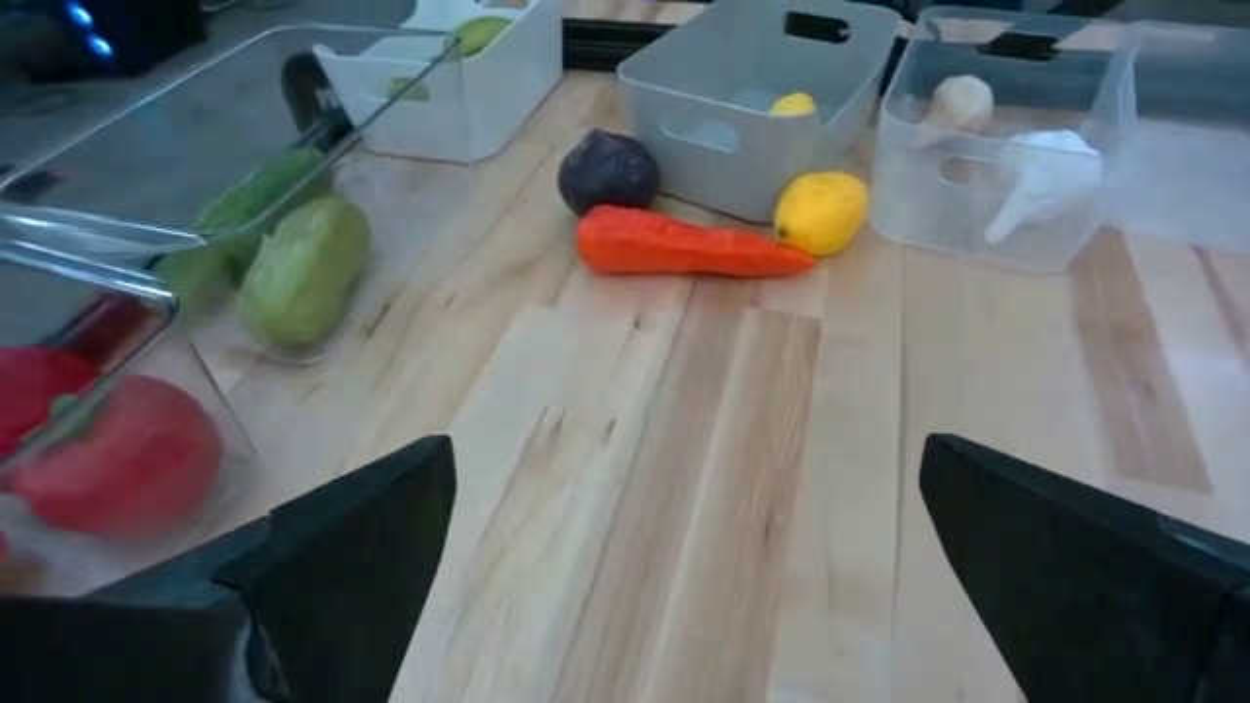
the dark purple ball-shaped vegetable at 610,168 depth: 39.5cm
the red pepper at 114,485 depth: 24.5cm
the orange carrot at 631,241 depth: 37.6cm
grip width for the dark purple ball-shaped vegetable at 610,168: 6.3cm
